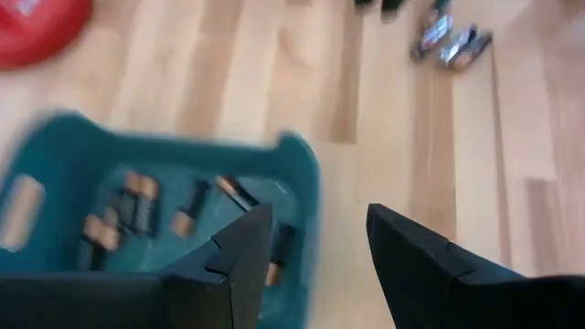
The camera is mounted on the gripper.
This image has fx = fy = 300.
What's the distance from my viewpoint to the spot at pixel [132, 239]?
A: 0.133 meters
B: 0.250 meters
B

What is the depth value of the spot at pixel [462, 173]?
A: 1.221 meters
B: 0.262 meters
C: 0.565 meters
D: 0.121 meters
B

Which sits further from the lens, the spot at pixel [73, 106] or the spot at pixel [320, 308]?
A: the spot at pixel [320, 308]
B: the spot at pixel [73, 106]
B

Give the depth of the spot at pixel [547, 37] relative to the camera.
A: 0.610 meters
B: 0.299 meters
B

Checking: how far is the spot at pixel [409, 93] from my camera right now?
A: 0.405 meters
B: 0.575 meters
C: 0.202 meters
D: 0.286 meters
D

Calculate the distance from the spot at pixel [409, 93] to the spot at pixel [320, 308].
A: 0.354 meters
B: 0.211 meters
B

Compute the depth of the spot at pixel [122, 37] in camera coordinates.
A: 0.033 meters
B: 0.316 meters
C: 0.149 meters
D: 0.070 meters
B

